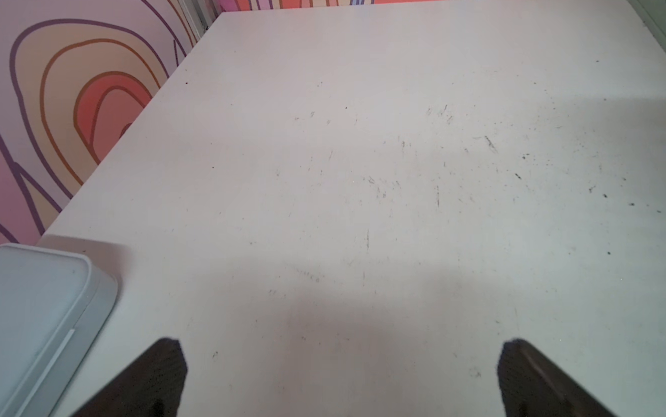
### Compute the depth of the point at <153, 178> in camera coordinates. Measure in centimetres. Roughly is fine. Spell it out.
Twenty-six centimetres.

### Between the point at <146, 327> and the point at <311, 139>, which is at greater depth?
The point at <311, 139>.

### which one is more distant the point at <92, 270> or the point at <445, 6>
The point at <445, 6>.

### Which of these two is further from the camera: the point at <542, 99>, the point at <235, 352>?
The point at <542, 99>.

